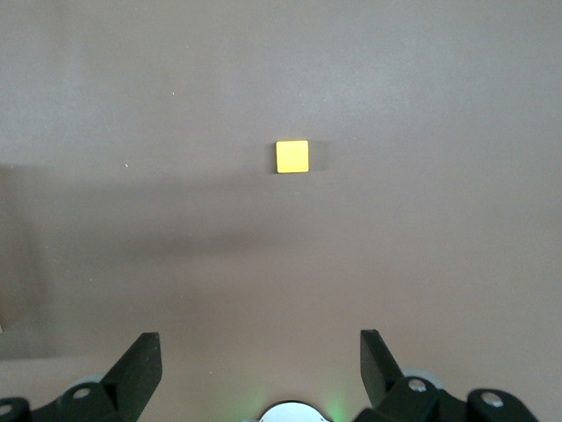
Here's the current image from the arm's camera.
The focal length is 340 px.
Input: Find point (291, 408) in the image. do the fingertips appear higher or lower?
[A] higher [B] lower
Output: A
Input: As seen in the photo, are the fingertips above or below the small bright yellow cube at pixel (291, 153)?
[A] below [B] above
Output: A
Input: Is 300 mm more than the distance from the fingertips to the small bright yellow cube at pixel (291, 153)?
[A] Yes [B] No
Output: B
